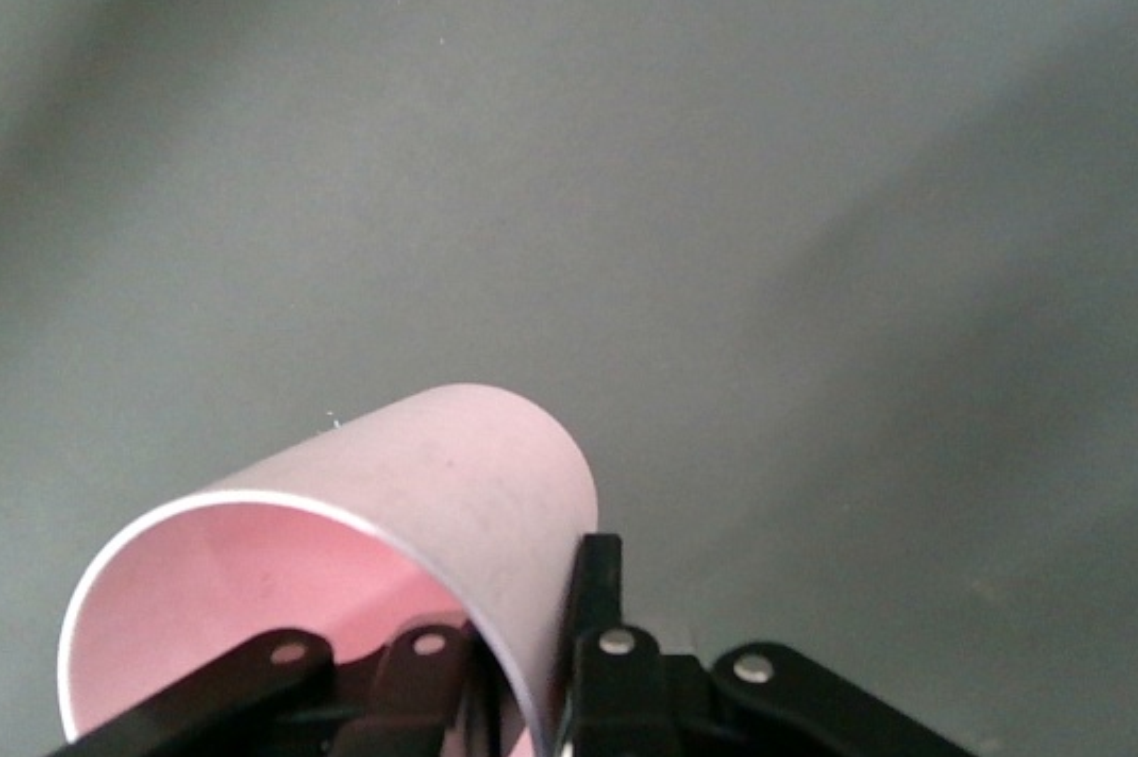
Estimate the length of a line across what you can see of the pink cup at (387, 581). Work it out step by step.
Real span ~ 7.1 cm
Endpoints: (117, 534), (561, 612)
Span in the image = sqrt((561 - 117)**2 + (612 - 534)**2) = 451 px
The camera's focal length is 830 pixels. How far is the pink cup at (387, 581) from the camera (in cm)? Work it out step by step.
Distance from the camera = focal length * real span / span in the image = 830 * 7.1 / 451 = 13.1 cm
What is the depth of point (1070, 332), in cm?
52.8
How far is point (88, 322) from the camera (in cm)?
67.6
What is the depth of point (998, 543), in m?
0.588
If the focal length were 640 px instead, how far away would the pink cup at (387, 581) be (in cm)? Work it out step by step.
Distance from the camera = focal length * real span / span in the image = 640 * 7.1 / 451 = 10.1 cm
